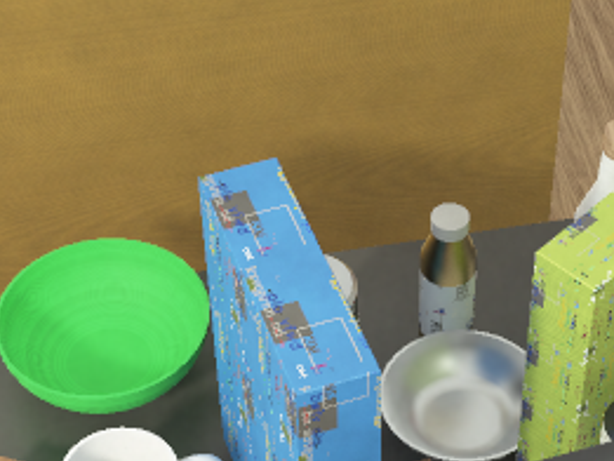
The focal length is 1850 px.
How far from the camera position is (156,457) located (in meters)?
1.389

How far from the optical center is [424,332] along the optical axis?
1516 millimetres

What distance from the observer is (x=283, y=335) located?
1.161m

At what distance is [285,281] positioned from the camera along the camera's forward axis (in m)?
1.193
